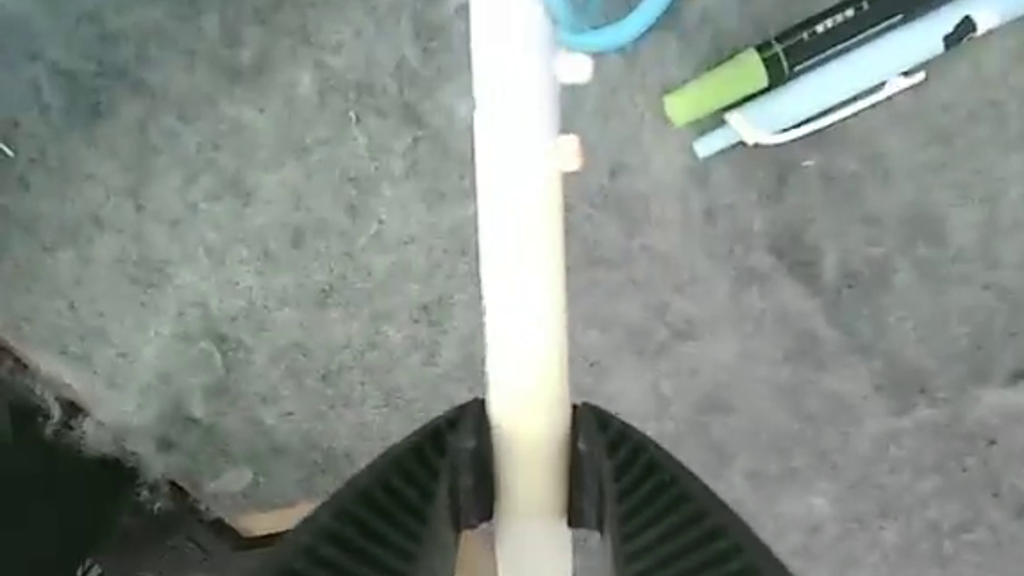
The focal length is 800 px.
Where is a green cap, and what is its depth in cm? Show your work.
Pixel: (740, 77)
Edge pixels: (667, 113), (763, 65)
Size in pixels = sqrt((763 - 667)**2 + (113 - 65)**2) = 107 px
Physical size ~ 2.6 cm
Depth = focal length * physical size / size in pixels = 800 * 2.6 / 107 = 19.4 cm
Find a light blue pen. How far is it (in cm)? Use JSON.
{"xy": [876, 72], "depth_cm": 20.0}
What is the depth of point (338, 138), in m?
0.210
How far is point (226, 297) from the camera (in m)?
0.224
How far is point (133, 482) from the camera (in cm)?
23.5
